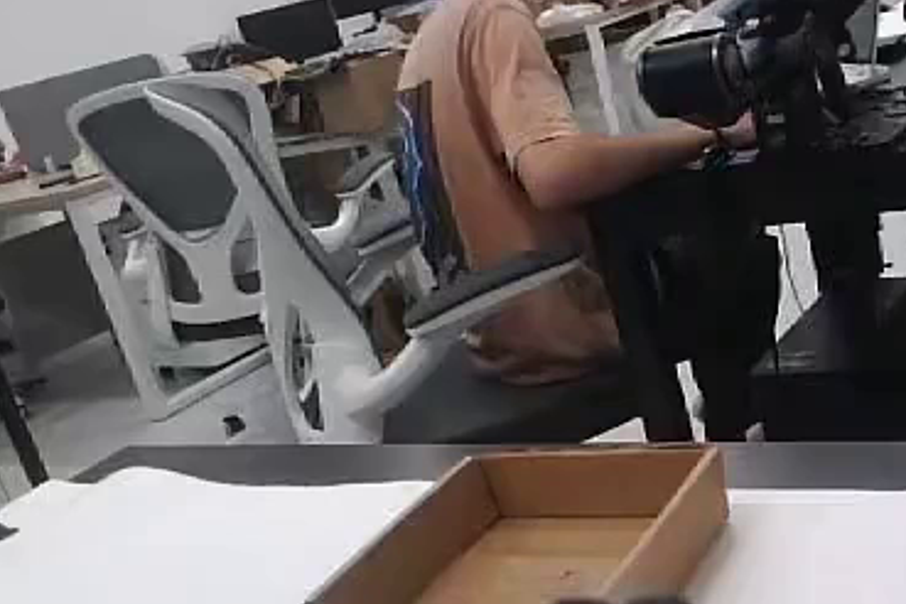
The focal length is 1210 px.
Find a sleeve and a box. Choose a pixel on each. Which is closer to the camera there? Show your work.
Sleeve: at (516, 82), depth ≈ 157.5 cm
Box: at (448, 597), depth ≈ 60.6 cm
Depths: 60.6 < 157.5
Closer to the camera: box
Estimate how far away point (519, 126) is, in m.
1.557
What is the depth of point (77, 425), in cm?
394.7
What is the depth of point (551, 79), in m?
1.589
